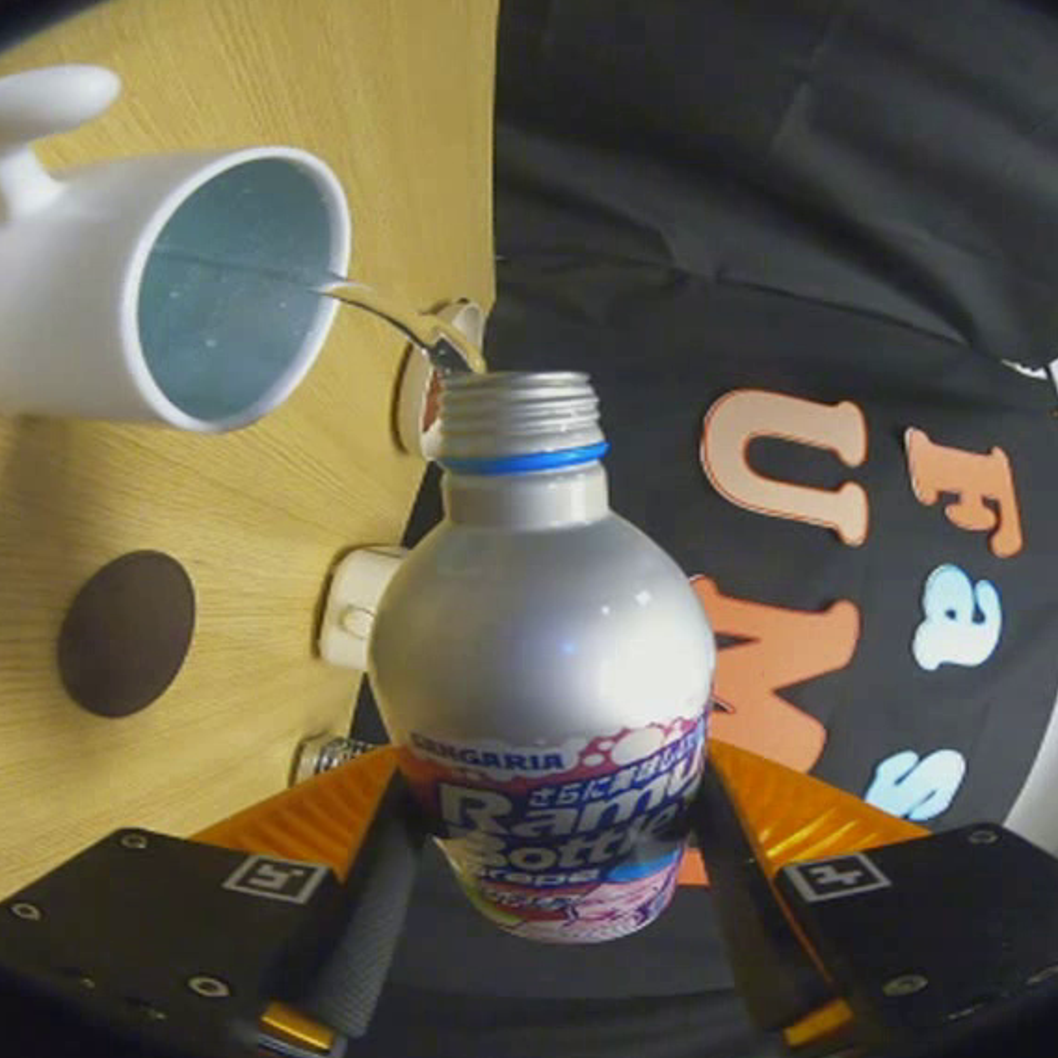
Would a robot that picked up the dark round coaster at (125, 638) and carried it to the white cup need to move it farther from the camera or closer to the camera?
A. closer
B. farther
A
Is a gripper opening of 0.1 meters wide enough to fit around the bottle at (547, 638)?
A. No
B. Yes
B
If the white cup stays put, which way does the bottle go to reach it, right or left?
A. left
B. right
A
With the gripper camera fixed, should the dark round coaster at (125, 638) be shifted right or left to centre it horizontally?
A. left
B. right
B
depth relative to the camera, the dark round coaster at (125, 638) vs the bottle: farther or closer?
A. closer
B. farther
B
